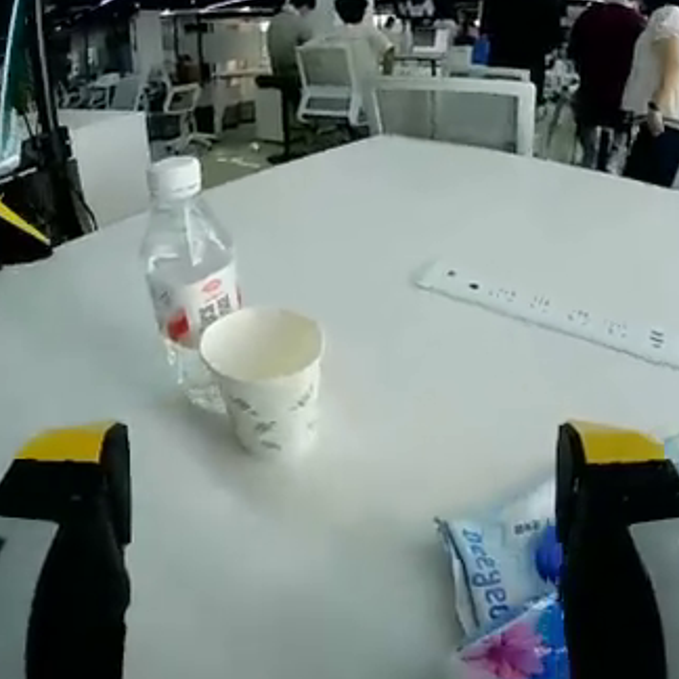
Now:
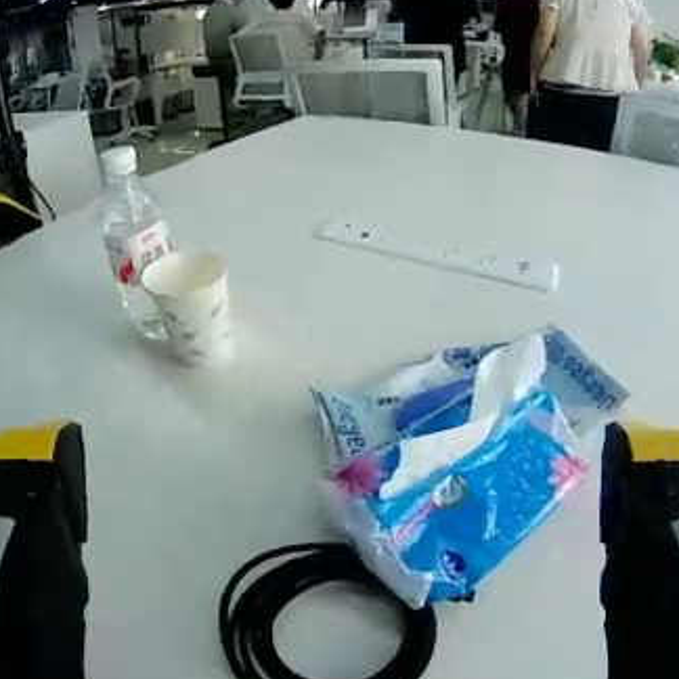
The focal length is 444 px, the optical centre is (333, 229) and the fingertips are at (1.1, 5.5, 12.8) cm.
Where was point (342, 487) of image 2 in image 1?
[488, 668]
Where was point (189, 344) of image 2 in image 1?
[261, 436]
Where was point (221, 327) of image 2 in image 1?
[305, 417]
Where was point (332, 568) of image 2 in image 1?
out of view
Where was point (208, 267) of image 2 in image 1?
[296, 342]
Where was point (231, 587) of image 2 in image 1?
out of view
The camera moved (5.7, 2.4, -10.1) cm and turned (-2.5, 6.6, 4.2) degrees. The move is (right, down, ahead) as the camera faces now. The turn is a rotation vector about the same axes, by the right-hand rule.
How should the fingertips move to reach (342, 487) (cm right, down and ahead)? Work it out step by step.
Same point in image 1: (488, 668)
Lens distortion: too large to triangulate
Estimated depth: about 21.1 cm
Right of the camera: about 0.5 cm
Down from the camera: about 13.9 cm
Offset = (right, down, depth) - fingertips = (0.5, 13.9, 21.1) - (1.1, 5.5, 12.8) = (-0.6, 8.4, 8.3) cm
Would the fingertips close on that exact spot? no
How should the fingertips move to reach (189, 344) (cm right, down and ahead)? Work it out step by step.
Same point in image 1: (261, 436)
Lens distortion: too large to triangulate
Estimated depth: about 34.8 cm
Right of the camera: about -12.0 cm
Down from the camera: about 9.6 cm
Offset = (right, down, depth) - fingertips = (-12.0, 9.6, 34.8) - (1.1, 5.5, 12.8) = (-13.1, 4.1, 22.0) cm
Would the fingertips close on that exact spot? no
